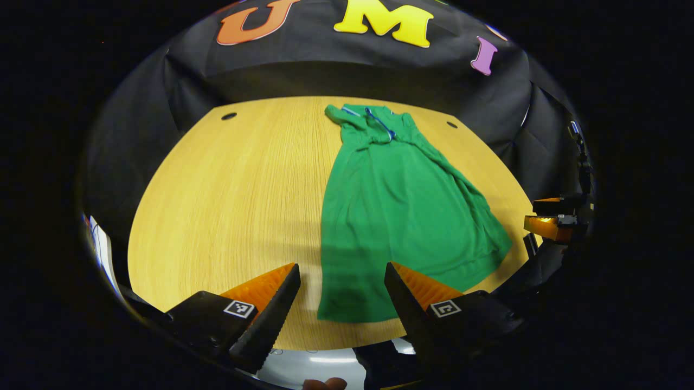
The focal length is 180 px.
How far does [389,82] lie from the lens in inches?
19.12

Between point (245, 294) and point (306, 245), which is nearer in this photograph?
point (245, 294)

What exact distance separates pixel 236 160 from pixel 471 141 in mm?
722

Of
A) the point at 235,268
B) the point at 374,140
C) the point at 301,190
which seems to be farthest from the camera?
the point at 374,140

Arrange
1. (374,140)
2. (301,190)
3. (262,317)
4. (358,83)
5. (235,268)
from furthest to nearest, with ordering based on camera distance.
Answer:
1. (358,83)
2. (374,140)
3. (301,190)
4. (235,268)
5. (262,317)

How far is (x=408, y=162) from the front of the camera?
0.997ft

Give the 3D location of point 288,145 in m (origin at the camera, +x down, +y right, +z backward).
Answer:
(-0.111, -0.110, -0.307)

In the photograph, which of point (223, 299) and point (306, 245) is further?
point (306, 245)

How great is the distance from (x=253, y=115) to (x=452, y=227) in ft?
1.82

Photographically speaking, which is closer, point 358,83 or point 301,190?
point 301,190

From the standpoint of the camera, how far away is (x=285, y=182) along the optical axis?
0.813ft

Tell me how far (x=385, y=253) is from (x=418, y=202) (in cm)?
10.7

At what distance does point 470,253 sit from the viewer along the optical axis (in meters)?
0.20

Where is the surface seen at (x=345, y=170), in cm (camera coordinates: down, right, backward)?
(-4.8, -0.1, -27.2)

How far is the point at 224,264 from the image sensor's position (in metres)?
0.16

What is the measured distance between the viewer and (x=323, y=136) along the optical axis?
0.34 meters

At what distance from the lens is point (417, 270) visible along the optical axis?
0.608 ft

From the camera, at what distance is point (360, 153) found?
0.30 meters

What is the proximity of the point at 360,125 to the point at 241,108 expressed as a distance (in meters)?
0.41

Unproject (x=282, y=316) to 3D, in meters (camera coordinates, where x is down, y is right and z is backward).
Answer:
(0.091, -0.042, -0.084)

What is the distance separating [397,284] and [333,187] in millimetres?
174

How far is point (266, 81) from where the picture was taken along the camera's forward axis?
0.41 m

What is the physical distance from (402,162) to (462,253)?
0.673 ft
